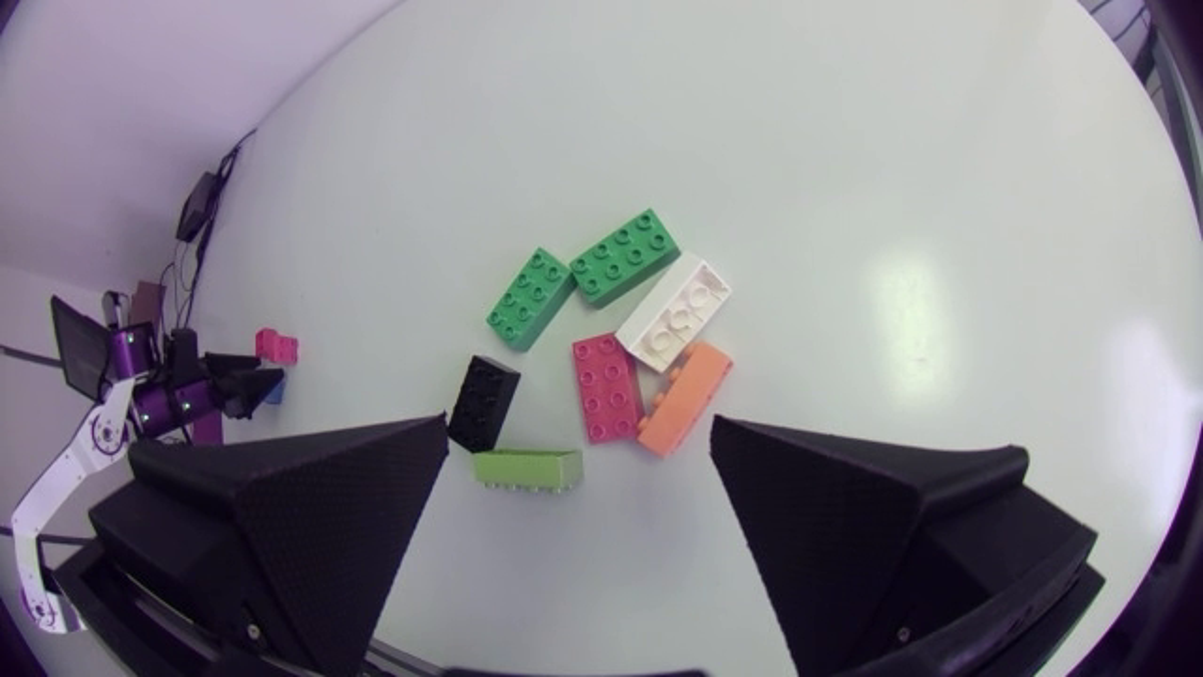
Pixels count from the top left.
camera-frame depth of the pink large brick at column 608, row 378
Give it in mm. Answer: roughly 241 mm
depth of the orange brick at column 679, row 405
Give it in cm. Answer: roughly 21.4 cm
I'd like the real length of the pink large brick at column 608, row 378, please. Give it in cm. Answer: roughly 5.9 cm
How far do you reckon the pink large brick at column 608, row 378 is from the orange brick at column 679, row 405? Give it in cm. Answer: roughly 4.6 cm
